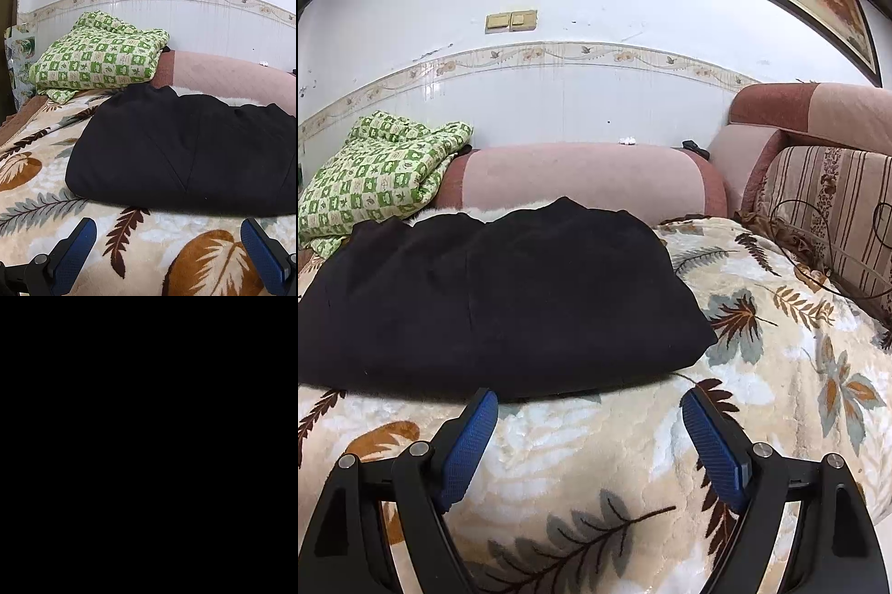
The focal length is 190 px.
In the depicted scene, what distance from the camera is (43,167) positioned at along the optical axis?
31.8 centimetres

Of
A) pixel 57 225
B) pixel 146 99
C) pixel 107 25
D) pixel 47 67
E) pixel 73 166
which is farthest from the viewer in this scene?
pixel 107 25

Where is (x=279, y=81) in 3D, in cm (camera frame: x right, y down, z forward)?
(55.7, -31.0, 62.1)

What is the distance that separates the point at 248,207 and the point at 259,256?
6.26 inches

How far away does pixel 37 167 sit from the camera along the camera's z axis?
1.038ft

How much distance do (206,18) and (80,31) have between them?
615 millimetres

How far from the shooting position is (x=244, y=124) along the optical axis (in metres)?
0.286

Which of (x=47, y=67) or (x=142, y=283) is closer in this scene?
(x=142, y=283)

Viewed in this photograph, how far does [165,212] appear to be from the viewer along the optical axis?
9.67 inches

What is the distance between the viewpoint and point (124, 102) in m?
0.337

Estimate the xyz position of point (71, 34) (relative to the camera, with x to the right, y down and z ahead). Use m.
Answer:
(-0.366, -0.530, 0.688)

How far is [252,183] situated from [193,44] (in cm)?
85.6

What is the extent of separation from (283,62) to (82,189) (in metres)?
1.149

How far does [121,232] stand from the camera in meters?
0.213

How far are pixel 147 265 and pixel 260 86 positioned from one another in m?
0.744

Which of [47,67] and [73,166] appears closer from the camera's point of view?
[73,166]

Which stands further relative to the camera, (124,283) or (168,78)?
(168,78)

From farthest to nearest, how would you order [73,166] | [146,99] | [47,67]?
1. [47,67]
2. [146,99]
3. [73,166]

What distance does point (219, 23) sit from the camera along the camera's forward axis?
2.454 ft

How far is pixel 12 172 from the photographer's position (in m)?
0.285

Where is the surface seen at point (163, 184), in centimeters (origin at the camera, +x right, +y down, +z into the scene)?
(1.8, 4.3, 21.8)

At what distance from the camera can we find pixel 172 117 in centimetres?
26.3

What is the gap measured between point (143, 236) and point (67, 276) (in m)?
0.152
